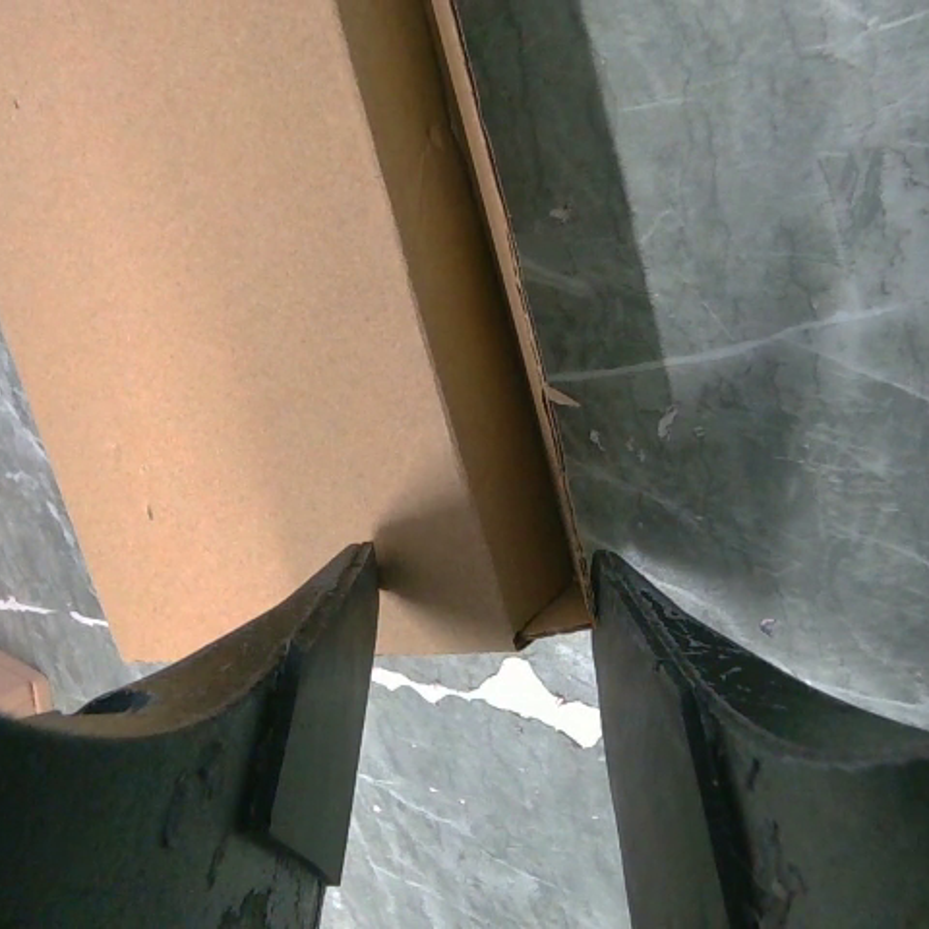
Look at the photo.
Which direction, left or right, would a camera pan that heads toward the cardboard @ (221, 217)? left
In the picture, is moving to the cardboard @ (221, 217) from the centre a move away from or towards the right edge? away from
